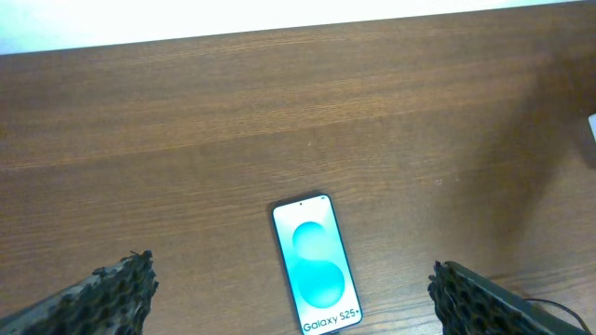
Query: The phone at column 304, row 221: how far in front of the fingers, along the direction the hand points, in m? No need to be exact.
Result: 0.23 meters or so.
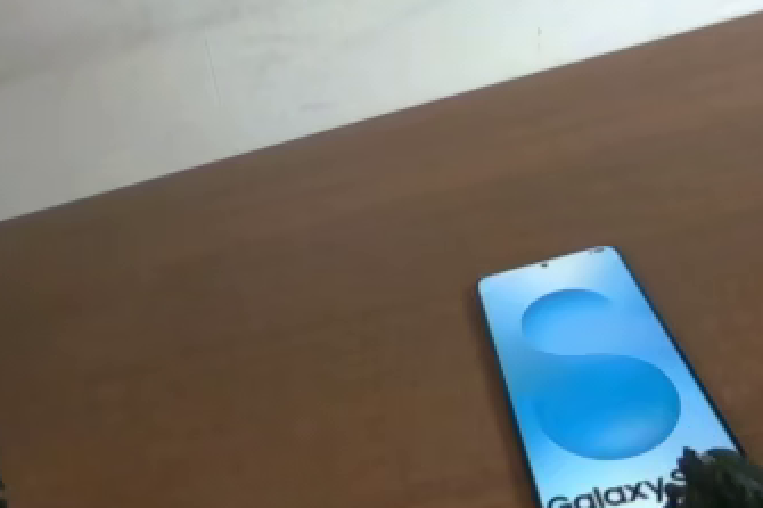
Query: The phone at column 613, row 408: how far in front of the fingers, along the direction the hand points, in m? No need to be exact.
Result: 0.16 meters or so.
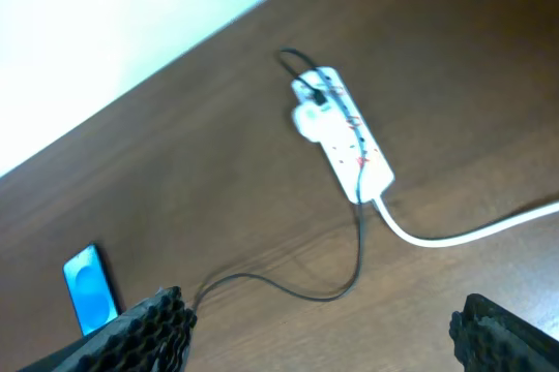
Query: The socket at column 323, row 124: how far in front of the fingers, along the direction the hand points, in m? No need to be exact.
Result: 0.37 meters or so.
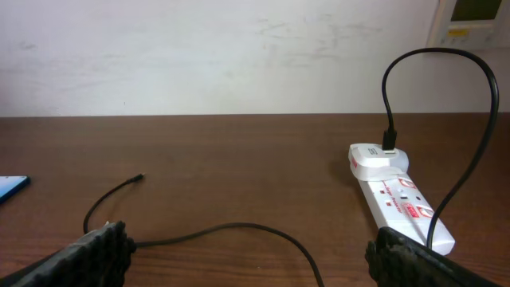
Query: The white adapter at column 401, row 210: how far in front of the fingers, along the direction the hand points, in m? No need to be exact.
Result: 0.17 meters or so.
